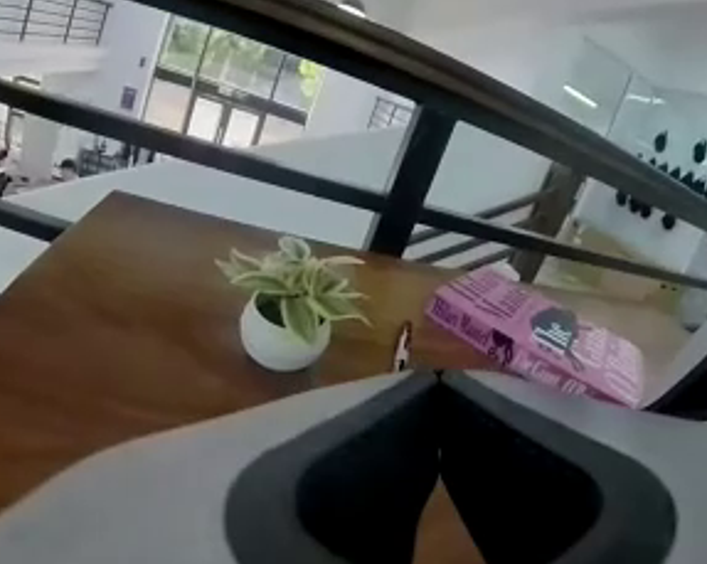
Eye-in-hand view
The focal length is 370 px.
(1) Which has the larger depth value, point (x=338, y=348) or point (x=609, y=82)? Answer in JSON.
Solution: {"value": "point (x=609, y=82)"}
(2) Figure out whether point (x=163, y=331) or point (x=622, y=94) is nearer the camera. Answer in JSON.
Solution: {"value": "point (x=163, y=331)"}
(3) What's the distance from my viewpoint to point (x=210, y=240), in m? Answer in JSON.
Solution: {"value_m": 0.395}
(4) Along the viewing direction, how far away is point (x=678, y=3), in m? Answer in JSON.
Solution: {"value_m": 1.222}
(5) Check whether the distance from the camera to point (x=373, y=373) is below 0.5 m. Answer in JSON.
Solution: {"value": true}
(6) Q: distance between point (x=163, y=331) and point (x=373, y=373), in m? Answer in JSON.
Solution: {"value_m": 0.157}
